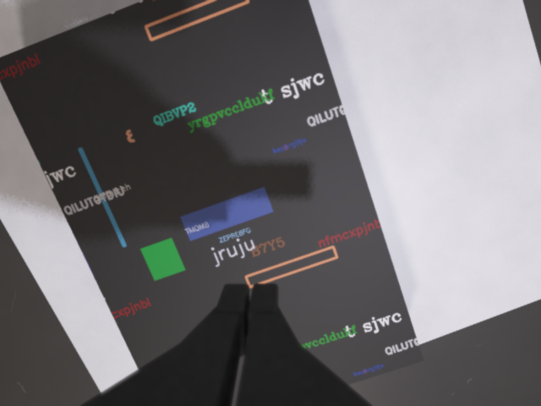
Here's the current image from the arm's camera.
The distance from the camera to point (95,389) comes out to 26.4 centimeters.
The Euclidean distance from the book seen at (213,175) to point (369,256) measures 9.6 centimeters.
The distance separating point (95,389) and point (467,203) is roughly 27.3 centimeters.
The range from the camera to point (232,218) is 20.7 centimeters.
The image puts the book seen at (213,175) at a depth of 20.3 centimeters.
Depth-wise, point (236,387) exceeds point (36,46) by 3.3 centimeters.
The z-distance from the camera to point (467,203) is 23.1 centimeters.
